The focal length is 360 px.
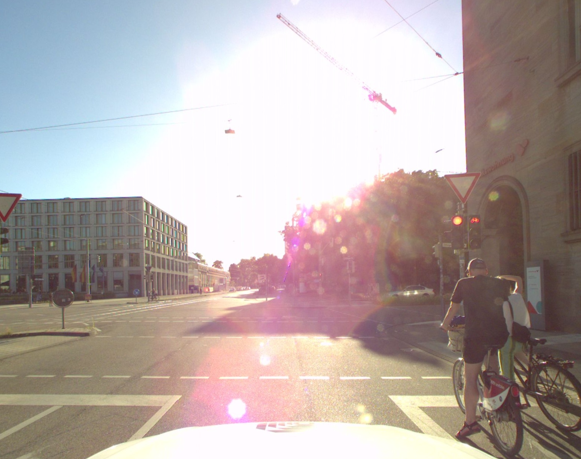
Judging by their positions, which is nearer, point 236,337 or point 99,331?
point 236,337

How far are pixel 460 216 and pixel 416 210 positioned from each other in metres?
35.5

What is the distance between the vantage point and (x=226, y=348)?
8901mm

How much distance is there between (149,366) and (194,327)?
6903 millimetres

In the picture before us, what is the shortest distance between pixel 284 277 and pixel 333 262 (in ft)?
96.3

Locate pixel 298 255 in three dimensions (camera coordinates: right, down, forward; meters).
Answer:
(0.90, 3.56, 48.54)

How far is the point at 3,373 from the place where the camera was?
6216mm

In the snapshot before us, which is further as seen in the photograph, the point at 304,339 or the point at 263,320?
the point at 263,320

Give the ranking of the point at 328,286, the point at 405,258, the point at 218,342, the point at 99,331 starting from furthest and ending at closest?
1. the point at 328,286
2. the point at 405,258
3. the point at 99,331
4. the point at 218,342

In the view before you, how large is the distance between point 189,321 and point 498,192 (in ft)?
43.9

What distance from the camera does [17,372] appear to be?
246 inches

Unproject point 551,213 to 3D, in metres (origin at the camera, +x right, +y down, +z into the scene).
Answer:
(7.19, -0.37, 10.35)

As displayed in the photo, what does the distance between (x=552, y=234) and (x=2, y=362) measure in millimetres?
13917

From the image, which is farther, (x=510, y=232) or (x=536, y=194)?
(x=510, y=232)

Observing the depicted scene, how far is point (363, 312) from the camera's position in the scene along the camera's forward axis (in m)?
20.1

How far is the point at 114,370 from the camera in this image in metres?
6.40

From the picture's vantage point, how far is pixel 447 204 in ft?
143

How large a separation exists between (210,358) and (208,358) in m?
0.06

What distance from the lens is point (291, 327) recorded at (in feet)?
44.9

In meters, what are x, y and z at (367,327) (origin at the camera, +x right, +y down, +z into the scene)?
(2.94, 3.74, 13.48)

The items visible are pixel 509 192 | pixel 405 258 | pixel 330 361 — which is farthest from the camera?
pixel 405 258

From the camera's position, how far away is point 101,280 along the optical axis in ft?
244

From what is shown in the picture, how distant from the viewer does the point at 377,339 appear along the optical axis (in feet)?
34.6
